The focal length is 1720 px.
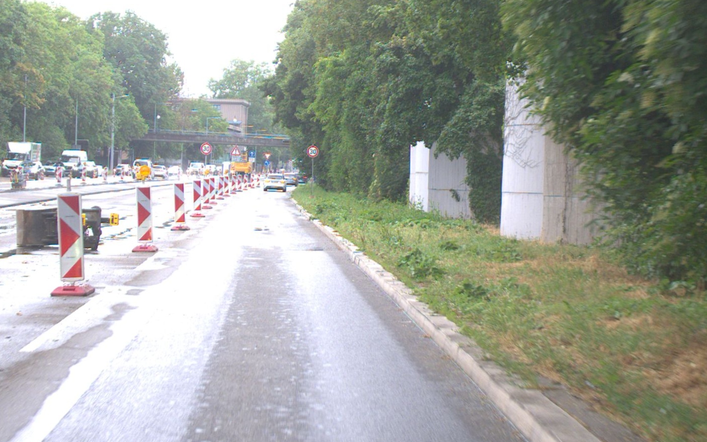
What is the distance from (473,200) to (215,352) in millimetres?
36489

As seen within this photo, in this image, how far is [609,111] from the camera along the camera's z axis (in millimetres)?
12203

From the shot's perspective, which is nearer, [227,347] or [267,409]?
[267,409]

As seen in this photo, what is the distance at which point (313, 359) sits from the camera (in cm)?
1405

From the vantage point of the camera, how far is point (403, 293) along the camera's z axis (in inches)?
840

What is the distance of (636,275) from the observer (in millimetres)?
24455

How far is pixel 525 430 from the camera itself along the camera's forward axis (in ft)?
33.6

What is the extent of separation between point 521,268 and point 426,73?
72.5ft

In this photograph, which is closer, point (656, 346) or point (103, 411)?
point (103, 411)

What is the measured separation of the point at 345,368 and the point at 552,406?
10.2ft

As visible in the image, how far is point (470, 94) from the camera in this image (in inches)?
1817

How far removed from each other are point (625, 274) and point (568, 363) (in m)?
12.2

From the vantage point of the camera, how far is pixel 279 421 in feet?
34.9

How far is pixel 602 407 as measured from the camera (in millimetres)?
10591

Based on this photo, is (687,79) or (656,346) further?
(656,346)

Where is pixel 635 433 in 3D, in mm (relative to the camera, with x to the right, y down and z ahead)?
(1551, 1164, 9546)

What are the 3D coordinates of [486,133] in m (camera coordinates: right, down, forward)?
(3.47, -2.26, 45.07)

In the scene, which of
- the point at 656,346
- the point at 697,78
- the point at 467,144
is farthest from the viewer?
the point at 467,144

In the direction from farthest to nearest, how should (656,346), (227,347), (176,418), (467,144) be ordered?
(467,144)
(227,347)
(656,346)
(176,418)

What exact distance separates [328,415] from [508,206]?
35.8m

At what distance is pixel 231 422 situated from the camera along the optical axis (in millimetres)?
10556

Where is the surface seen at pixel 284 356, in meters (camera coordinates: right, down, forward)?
(-0.58, 1.12, 14.40)

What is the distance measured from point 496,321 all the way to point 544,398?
4.91 metres
